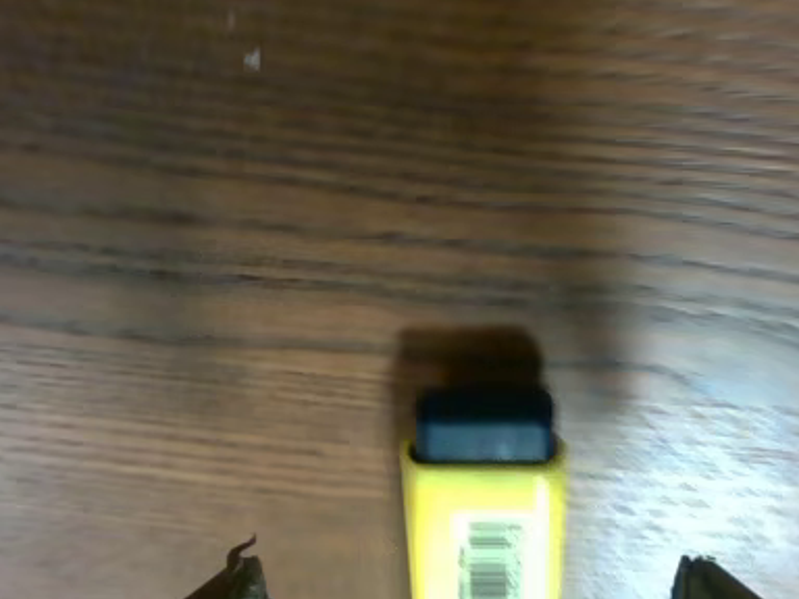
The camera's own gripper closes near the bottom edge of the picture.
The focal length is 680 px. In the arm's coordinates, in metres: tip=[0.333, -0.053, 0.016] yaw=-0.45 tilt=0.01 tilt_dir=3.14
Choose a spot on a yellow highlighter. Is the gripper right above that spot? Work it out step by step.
Yellow highlighter: at (479, 458)
Spot straight below the gripper: (476, 544)
Gap right in the picture ≈ 0.000 m
Gap up in the picture ≈ 0.013 m
Picture right, in the arm's axes = (cos(yaw), sin(yaw)) = (cos(-0.45), sin(-0.45)) = (0.900, -0.435)
Picture up, in the arm's axes = (-sin(yaw), cos(yaw)) = (0.435, 0.900)
Move = gap right · picture right + gap up · picture up = 0.000 · (0.900, -0.435) + 0.013 · (0.435, 0.900) = (0.006, 0.012) m
Goal = tip + move = (0.333, -0.053) + (0.006, 0.012) = (0.339, -0.041) m
Length of the move = √(0.006² + 0.012²) = 0.013 m
Lined up (within 0.02 m)? 0.013 < 0.02, so yes
